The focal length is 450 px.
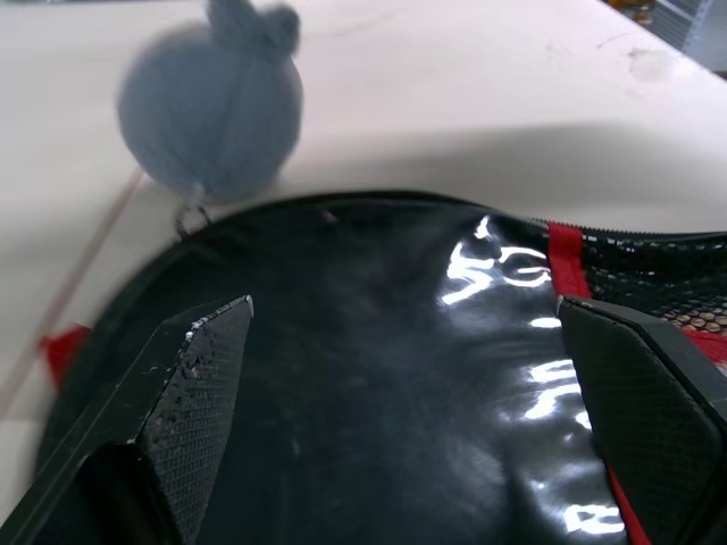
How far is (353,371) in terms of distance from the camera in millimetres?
145

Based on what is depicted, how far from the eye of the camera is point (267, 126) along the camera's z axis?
0.20 metres

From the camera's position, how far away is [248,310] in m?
0.10

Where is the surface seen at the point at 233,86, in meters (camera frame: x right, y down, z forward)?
(-0.055, -0.080, 0.189)

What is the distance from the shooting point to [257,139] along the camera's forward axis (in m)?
0.20

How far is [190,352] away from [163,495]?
0.068ft

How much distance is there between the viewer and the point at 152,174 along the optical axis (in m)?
0.21

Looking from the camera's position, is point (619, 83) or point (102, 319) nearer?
point (102, 319)

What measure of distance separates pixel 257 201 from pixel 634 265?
16.7 centimetres

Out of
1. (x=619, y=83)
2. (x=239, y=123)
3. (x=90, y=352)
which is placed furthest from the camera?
(x=619, y=83)

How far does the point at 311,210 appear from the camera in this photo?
0.641ft

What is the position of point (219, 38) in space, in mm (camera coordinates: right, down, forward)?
(-59, -98, 182)

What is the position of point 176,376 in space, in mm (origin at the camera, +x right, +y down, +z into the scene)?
(-28, 15, 66)

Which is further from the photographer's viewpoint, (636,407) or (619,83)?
(619,83)

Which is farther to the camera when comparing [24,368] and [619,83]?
[619,83]

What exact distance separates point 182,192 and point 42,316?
0.259 ft

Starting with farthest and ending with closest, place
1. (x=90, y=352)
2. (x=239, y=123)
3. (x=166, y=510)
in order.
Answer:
(x=239, y=123)
(x=90, y=352)
(x=166, y=510)

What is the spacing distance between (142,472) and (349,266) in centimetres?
12.5

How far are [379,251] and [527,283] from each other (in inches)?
2.30

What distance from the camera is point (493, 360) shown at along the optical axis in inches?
5.78

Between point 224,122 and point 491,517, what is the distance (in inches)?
7.01

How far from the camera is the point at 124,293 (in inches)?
6.59

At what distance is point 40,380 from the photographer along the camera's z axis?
0.486 feet
